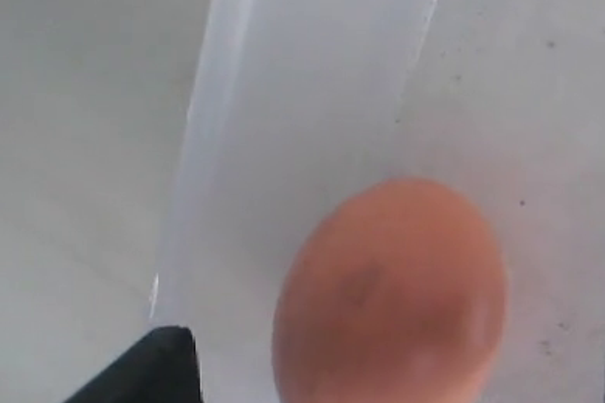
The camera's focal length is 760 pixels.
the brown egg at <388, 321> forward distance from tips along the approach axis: 1.2 cm.
